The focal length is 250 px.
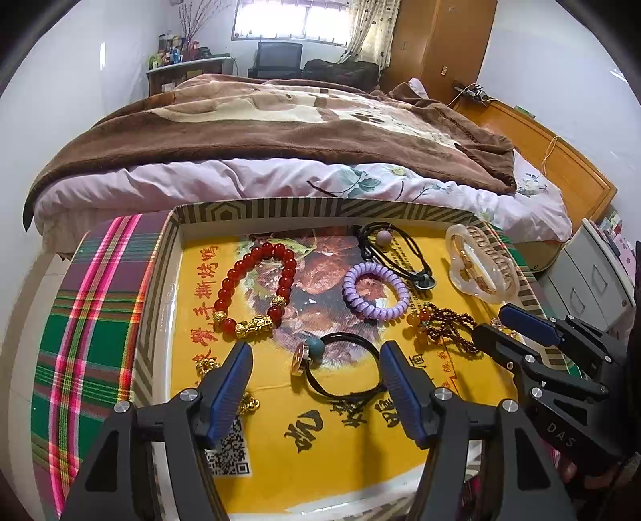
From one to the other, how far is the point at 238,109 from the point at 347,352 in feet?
2.48

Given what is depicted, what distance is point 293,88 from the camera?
103.1cm

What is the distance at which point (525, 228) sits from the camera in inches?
21.93

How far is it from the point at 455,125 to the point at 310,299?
1459mm

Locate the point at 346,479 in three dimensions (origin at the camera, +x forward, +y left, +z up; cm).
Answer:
(10.5, -1.6, -11.2)

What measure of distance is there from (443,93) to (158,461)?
7.442 feet

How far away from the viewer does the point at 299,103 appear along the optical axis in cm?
74.3

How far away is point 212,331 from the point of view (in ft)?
0.49

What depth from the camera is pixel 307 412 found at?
5.04 inches

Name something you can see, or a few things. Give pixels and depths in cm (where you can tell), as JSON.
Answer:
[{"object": "plaid cloth", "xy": [92, 305]}, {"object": "striped-rim tray", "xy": [257, 211], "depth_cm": 20.2}, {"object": "teal bead", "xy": [314, 346], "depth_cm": 14.3}, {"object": "pink bead", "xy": [383, 238], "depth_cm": 22.0}, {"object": "red bead bracelet", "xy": [257, 293]}, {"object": "brown blanket", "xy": [281, 132], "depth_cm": 50.4}]

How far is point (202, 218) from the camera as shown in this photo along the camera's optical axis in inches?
7.56

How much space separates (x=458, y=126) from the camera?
101.6 cm

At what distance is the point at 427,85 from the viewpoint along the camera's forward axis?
1.30 metres

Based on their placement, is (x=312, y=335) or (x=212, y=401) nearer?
(x=212, y=401)

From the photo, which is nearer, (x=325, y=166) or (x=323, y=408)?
(x=323, y=408)

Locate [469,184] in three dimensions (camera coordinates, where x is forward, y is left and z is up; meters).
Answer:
(0.573, -0.438, 0.278)
